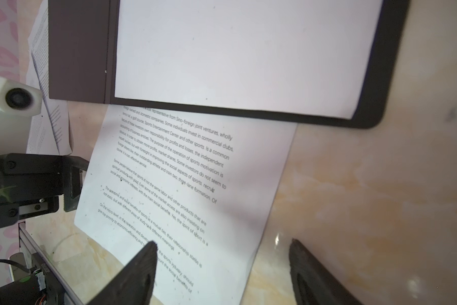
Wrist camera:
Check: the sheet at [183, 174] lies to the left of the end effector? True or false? True
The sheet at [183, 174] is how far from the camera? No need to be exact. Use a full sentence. The sheet at [183, 174] appears at a camera distance of 0.14m.
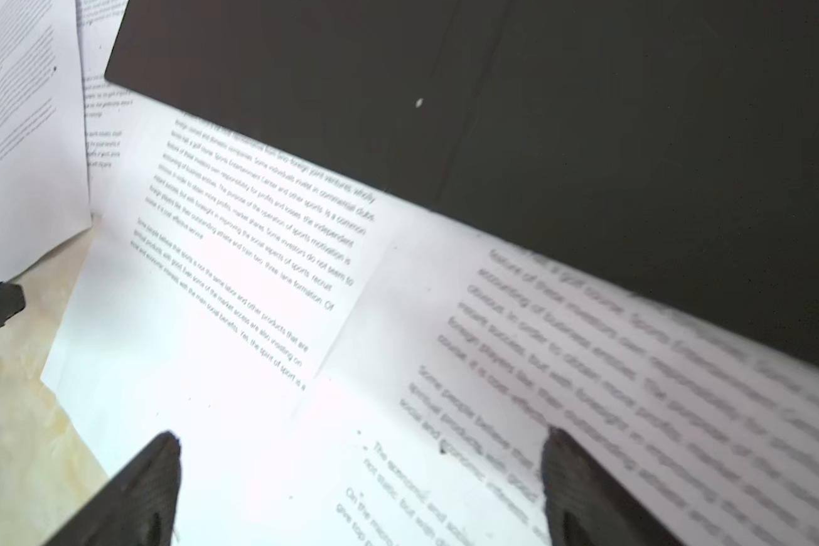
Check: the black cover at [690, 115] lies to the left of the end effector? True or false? False
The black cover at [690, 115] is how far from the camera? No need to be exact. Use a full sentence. The black cover at [690, 115] appears at a camera distance of 0.12m.
